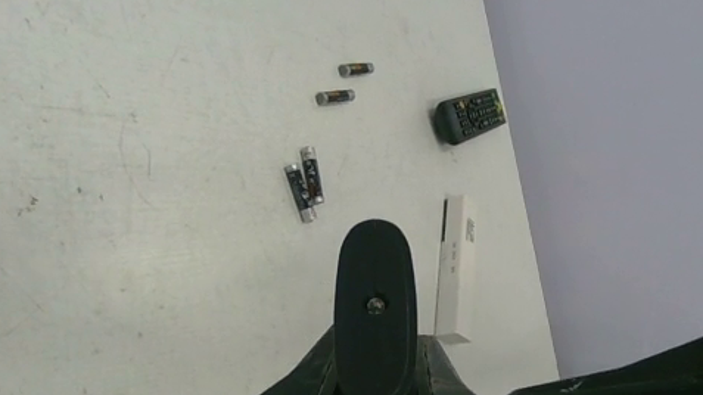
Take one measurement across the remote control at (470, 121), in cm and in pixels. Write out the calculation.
Real span ≈ 4.4 cm
Edges: (461, 97), (476, 136)
Span in the image = sqrt((476 - 461)^2 + (136 - 97)^2) = 42 px
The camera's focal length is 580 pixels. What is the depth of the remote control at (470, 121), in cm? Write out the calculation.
Depth = focal length * real span / span in the image = 580 * 4.4 / 42 = 60.8 cm
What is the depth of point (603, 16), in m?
0.735
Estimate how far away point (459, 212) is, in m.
0.584
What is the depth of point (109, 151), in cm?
30.7
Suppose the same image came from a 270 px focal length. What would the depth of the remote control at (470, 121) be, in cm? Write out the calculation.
Depth = focal length * real span / span in the image = 270 * 4.4 / 42 = 28.3 cm
